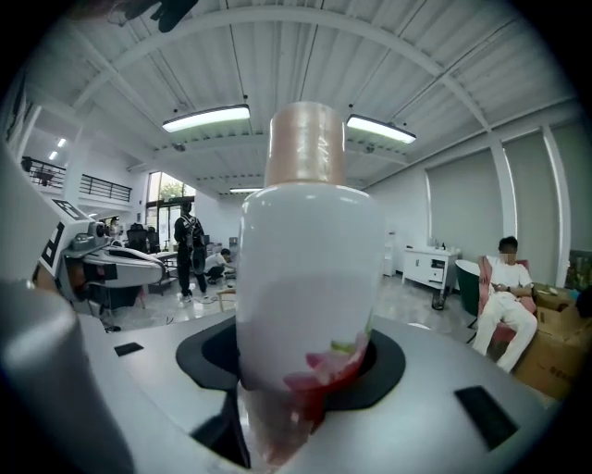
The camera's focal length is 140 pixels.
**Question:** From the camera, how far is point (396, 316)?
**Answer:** about 152cm

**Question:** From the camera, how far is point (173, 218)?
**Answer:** about 529cm

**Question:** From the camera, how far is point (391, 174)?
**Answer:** about 323cm

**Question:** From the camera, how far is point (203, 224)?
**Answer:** about 527cm

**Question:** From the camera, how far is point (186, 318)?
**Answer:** about 149cm

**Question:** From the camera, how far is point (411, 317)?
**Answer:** about 141cm

